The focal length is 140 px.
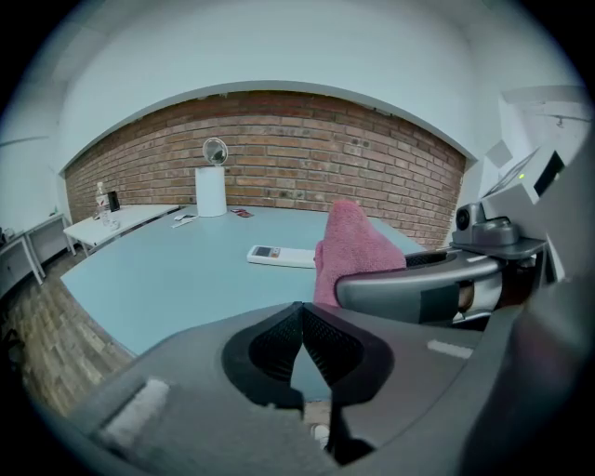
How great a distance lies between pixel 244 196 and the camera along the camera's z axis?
2.573 ft

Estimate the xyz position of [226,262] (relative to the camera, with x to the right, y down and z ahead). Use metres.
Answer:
(-0.173, 0.066, 0.295)

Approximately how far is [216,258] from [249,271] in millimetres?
100

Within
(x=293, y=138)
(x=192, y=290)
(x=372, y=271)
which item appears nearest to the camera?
(x=372, y=271)

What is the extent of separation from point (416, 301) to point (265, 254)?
11.65 inches

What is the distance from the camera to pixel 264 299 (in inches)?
8.58

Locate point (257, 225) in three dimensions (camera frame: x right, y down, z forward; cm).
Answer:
(-17.1, -3.3, 53.0)

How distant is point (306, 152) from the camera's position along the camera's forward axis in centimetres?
71.8

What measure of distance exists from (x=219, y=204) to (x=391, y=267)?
2.247ft

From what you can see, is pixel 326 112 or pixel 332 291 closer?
pixel 332 291

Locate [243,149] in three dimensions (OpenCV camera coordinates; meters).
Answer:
(-0.332, -0.477, 0.689)

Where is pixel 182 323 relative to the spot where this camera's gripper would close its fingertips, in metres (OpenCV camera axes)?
(-0.181, 0.076, 0.037)

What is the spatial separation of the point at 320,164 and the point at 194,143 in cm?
77.5

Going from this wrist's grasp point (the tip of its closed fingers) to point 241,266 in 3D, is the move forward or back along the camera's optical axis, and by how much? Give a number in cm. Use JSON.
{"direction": "forward", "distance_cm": 18.2}

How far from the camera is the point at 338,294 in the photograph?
9.6 centimetres

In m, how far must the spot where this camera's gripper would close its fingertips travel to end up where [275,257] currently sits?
0.210

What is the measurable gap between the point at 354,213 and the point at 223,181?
26.05 inches

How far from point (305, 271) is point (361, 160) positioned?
761 millimetres

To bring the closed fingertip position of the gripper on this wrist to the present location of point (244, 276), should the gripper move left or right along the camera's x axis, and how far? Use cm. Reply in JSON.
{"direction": "left", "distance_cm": 12.4}

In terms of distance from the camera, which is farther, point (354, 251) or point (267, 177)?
point (267, 177)

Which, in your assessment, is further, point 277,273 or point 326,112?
point 326,112

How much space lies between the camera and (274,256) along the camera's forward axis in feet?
1.033

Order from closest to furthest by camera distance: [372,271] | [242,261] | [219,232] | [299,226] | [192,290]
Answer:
[372,271]
[192,290]
[242,261]
[219,232]
[299,226]

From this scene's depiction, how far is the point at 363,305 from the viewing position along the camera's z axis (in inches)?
3.20

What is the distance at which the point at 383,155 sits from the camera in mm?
735

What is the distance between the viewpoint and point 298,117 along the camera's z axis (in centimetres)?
64.4

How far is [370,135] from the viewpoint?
68.9 cm
